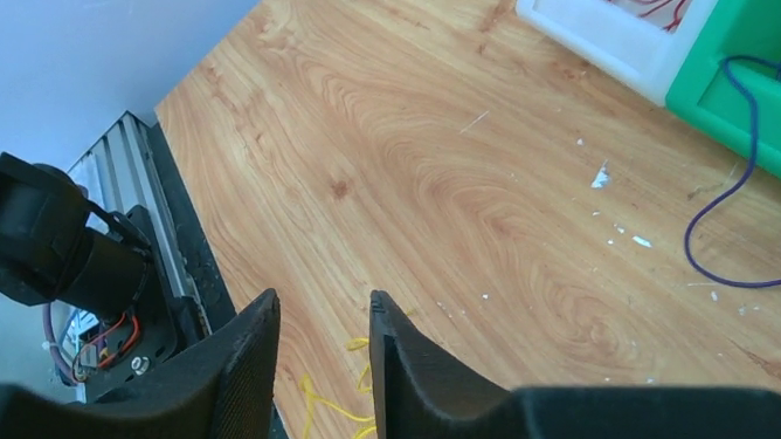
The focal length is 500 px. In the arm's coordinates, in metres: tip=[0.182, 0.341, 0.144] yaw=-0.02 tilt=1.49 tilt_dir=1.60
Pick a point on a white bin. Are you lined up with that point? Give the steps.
White bin: pixel (615, 31)
Going straight down, the gripper lands at: (475, 413)
Gap right in the image ~ 0.115 m
Gap up in the image ~ 0.161 m
Image right, in the arm's axes = (cos(yaw), sin(yaw)) = (cos(-0.02), sin(-0.02)) = (1.000, -0.020)
Image up, in the arm's axes = (-sin(yaw), cos(yaw)) = (0.020, 1.000)
Move = gap right * image right + gap up * image up = 0.115 * (1.000, -0.020) + 0.161 * (0.020, 1.000) = (0.118, 0.159) m
New position = tip + move = (0.182, 0.341) + (0.118, 0.159) = (0.300, 0.500) m
Length of the move = sqrt(0.118**2 + 0.159**2) = 0.198 m
Lined up (within 0.02 m)? 0.198 >= 0.02, so no
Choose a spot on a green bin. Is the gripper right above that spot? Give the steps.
Green bin: pixel (744, 112)
Going straight down, the gripper lands at: (475, 413)
Gap right in the image ~ 0.142 m
Gap up in the image ~ 0.088 m
Image right, in the arm's axes = (cos(yaw), sin(yaw)) = (cos(-0.02), sin(-0.02)) = (1.000, -0.020)
Image up, in the arm's axes = (-sin(yaw), cos(yaw)) = (0.020, 1.000)
Move = gap right * image right + gap up * image up = 0.142 * (1.000, -0.020) + 0.088 * (0.020, 1.000) = (0.144, 0.085) m
New position = tip + move = (0.182, 0.341) + (0.144, 0.085) = (0.326, 0.426) m
Length of the move = sqrt(0.144**2 + 0.085**2) = 0.167 m
Lined up (within 0.02 m)? 0.167 >= 0.02, so no
